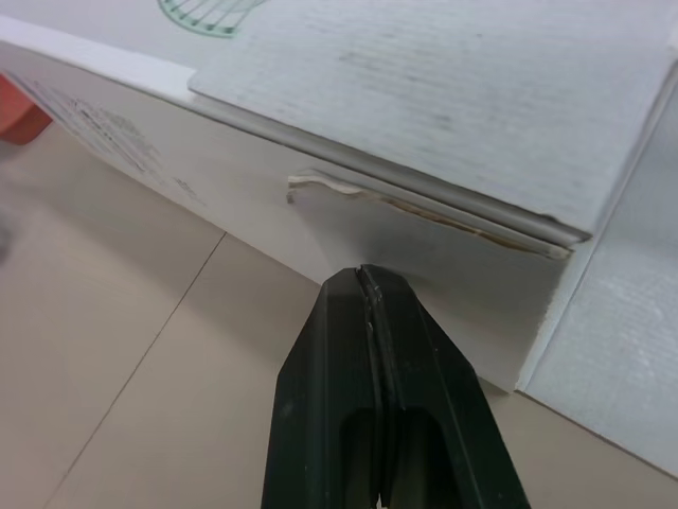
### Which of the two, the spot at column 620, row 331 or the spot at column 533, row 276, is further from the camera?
The spot at column 620, row 331.

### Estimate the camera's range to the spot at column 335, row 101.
Around 7.3 centimetres.

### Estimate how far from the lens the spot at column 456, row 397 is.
Around 6.1 centimetres.

